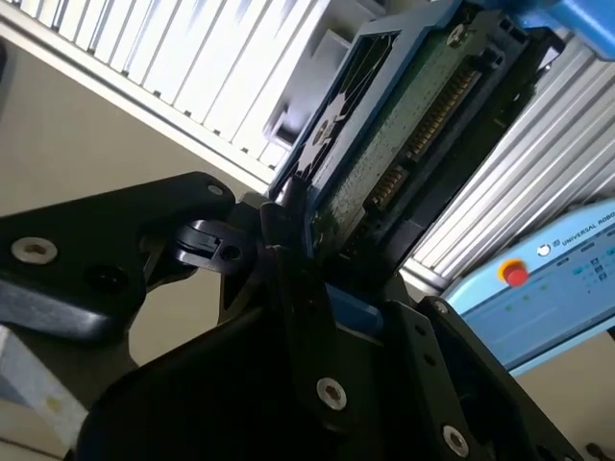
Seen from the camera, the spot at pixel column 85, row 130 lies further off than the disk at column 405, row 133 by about 1181 millimetres.
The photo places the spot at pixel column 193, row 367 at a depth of 68 millimetres.
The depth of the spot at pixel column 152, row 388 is 61 millimetres.
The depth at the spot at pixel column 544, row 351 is 588 millimetres.
